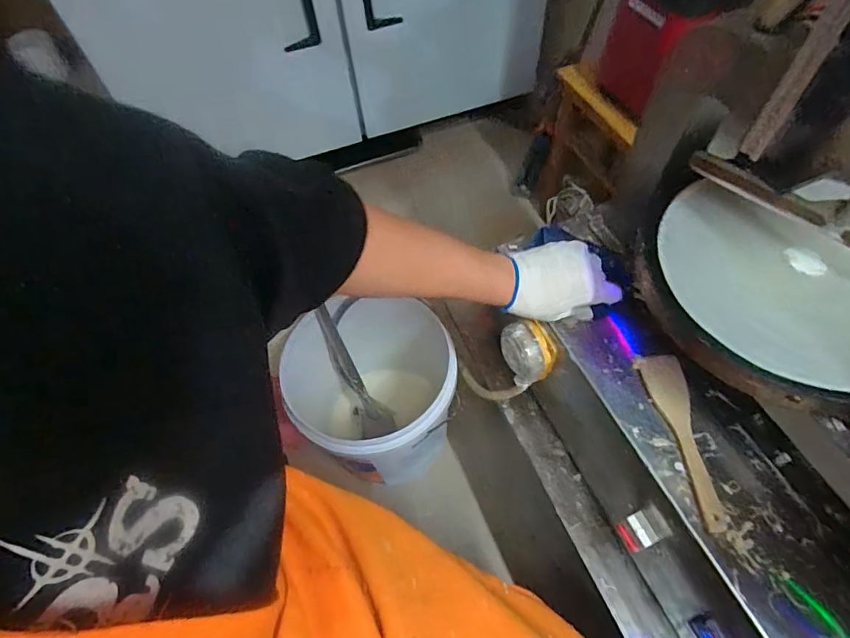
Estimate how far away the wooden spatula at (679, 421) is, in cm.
54.8
